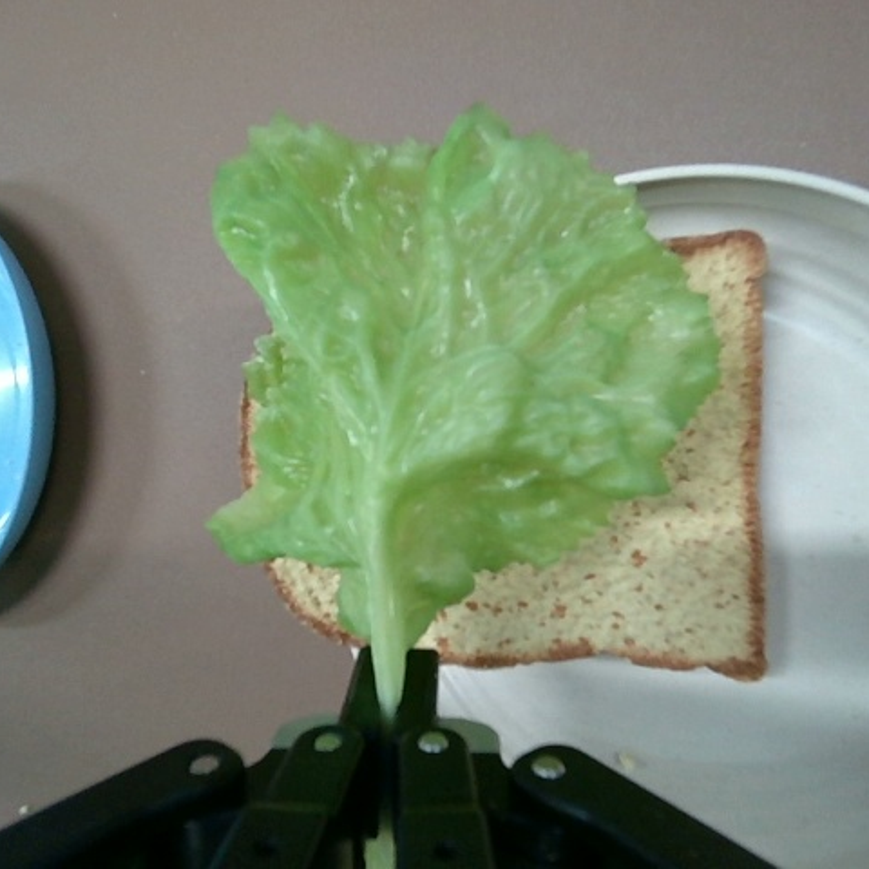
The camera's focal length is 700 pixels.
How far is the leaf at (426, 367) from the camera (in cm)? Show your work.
True size ~ 10.5 cm
Opposite edges: (248, 147), (571, 547)
Size in pixels = sqrt((571 - 248)**2 + (547 - 147)**2) = 514 px
Depth = focal length * true size / size in pixels = 700 * 10.5 / 514 = 14.3 cm
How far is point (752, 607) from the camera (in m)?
0.179
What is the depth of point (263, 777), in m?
0.113
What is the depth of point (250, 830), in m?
0.091
